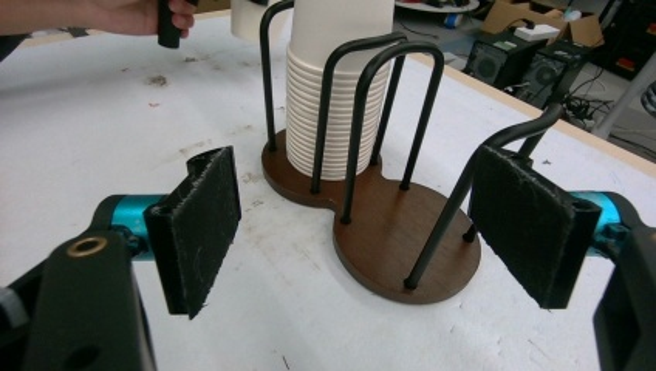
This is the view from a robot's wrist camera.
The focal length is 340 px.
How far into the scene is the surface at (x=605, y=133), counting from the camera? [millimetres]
Depth: 1462 mm.
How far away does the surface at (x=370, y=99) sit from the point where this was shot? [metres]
Looks like 0.237 m.
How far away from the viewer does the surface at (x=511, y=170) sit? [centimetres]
9.0 cm, roughly.
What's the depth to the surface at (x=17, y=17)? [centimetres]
Depth: 29.5 cm.
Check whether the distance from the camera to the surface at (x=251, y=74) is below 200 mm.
nope
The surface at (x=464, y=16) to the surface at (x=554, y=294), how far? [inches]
I'd say 129.7 in.
